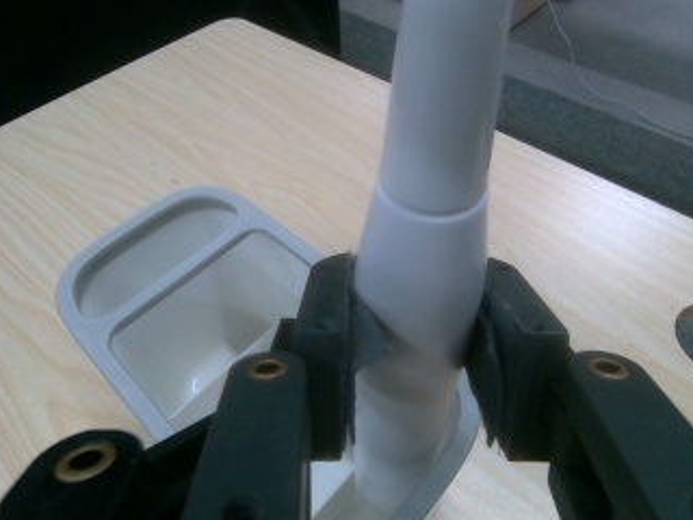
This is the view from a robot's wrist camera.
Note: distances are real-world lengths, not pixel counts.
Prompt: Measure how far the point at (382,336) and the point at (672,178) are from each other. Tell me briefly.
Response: Around 1.472 m, point to point.

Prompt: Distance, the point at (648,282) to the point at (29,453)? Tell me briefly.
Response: Somewhere around 0.368 m.

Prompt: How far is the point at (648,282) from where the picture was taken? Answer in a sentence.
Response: It's roughly 0.287 m from the lens.

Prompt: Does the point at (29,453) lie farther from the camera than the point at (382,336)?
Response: Yes.

